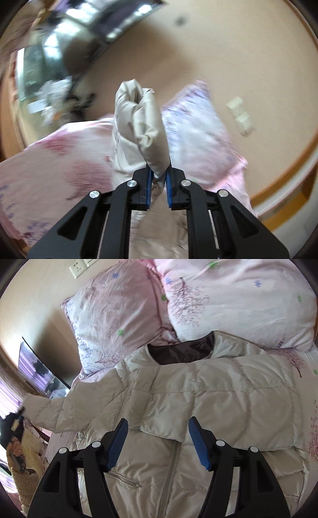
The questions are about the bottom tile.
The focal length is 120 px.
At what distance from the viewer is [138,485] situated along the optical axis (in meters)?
0.145

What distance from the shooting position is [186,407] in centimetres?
19.6

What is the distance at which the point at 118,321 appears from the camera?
13.01 inches

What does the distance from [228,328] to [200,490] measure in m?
0.323

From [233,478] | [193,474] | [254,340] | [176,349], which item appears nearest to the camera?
[233,478]

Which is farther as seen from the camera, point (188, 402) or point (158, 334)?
point (158, 334)

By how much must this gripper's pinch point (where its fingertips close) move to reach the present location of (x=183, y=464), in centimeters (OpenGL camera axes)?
(3.8, -7.7, -2.8)

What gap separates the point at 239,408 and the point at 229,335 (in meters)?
0.190

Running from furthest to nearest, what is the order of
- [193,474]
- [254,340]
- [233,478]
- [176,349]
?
[176,349]
[254,340]
[193,474]
[233,478]

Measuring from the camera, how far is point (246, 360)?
0.640 ft

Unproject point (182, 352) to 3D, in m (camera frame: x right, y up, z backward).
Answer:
(0.065, 0.097, -0.313)

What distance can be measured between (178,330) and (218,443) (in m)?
0.329

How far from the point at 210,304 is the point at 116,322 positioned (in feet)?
0.911

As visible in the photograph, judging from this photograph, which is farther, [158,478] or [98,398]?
[98,398]

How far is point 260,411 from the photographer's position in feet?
0.435

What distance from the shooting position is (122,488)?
15.2cm

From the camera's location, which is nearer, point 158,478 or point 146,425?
point 158,478

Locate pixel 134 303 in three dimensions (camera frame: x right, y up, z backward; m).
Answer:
(-0.071, 0.255, -0.297)

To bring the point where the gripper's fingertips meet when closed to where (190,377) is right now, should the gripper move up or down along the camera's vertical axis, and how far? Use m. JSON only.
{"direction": "up", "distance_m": 0.059}

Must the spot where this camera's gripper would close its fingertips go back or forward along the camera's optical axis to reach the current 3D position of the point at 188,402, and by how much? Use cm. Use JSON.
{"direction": "forward", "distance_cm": 6.9}

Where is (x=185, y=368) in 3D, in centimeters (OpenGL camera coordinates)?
(5.6, 4.2, -24.5)

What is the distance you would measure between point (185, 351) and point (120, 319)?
0.727 ft

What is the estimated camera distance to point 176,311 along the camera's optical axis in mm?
284

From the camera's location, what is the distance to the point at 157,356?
0.340 meters

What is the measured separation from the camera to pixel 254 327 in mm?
188

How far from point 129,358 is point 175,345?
143 mm

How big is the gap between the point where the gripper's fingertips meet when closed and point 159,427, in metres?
0.082
